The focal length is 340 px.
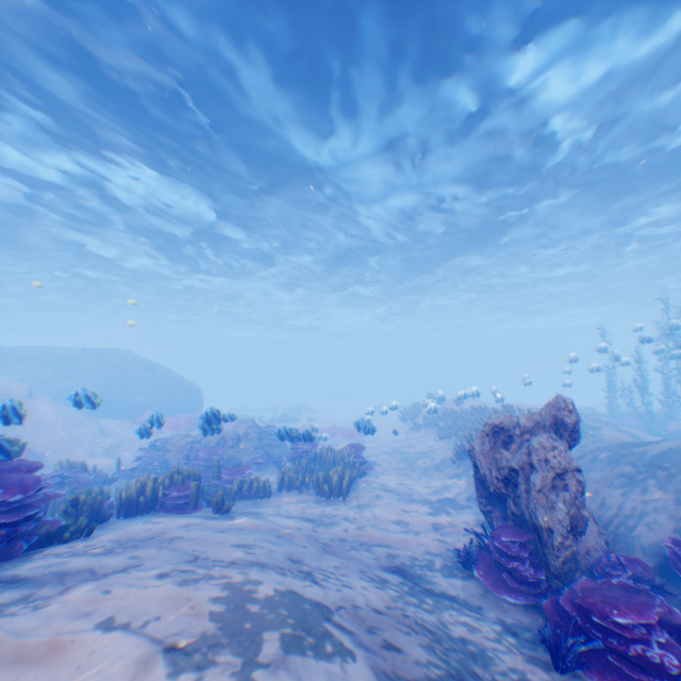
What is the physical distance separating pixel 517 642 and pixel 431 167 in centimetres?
1582

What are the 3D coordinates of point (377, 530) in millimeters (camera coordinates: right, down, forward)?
(815, 4216, 7559)

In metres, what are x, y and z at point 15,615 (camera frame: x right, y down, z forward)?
(-2.55, 2.16, 2.67)

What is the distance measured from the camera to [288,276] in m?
29.6

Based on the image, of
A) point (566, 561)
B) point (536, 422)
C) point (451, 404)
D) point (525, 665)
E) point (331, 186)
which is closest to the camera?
point (525, 665)

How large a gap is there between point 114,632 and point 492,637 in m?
4.06

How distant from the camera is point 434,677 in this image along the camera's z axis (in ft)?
9.00

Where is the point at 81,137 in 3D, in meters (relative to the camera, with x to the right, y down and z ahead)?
(-9.80, -7.67, 12.88)

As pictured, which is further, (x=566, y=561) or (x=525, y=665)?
(x=566, y=561)

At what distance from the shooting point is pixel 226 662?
2.22m

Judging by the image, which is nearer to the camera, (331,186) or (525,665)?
(525,665)

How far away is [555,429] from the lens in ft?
19.7

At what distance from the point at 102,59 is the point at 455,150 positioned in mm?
12319

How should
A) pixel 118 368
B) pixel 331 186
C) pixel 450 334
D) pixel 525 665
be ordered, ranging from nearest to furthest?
pixel 525 665, pixel 331 186, pixel 118 368, pixel 450 334

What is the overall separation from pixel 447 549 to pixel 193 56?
1417 centimetres

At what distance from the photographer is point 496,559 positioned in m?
5.52

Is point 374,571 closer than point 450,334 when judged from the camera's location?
Yes

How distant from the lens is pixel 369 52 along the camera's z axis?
977 centimetres

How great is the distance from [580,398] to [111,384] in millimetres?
70508

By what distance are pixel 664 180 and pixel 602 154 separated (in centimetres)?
486

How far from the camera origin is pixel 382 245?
23.4 meters

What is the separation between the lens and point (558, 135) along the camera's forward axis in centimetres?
1322

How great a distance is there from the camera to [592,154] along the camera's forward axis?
14.4 metres
